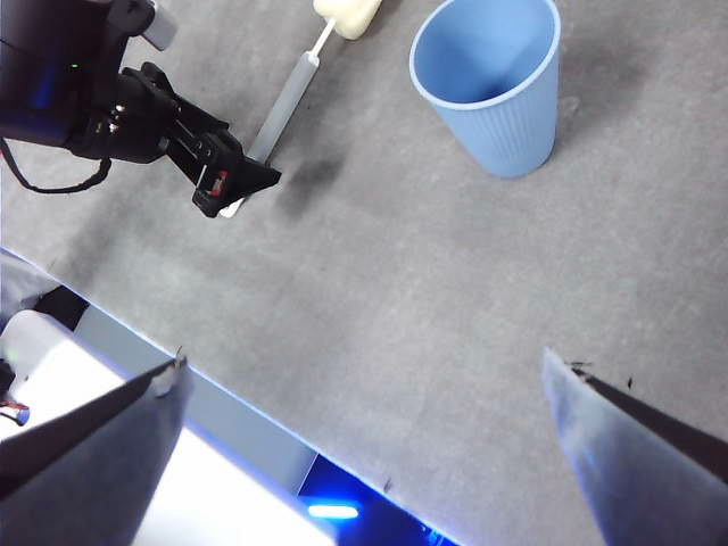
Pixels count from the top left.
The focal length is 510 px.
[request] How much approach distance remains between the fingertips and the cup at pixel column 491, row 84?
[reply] That'd be 26.0 centimeters.
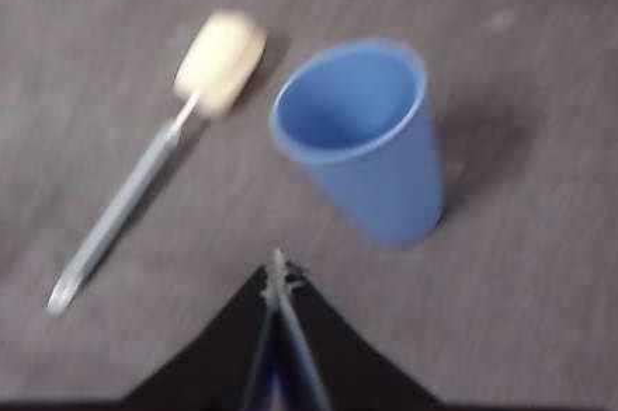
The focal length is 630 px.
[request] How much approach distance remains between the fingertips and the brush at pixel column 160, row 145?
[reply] That'd be 37.3 centimeters.
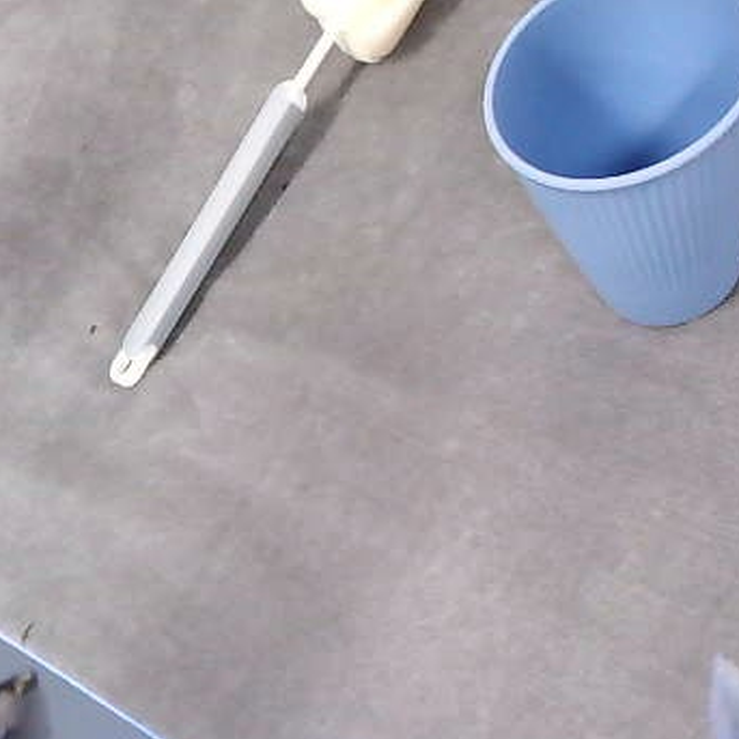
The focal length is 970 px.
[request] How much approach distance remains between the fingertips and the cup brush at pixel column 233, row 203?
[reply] That'd be 38.3 centimeters.
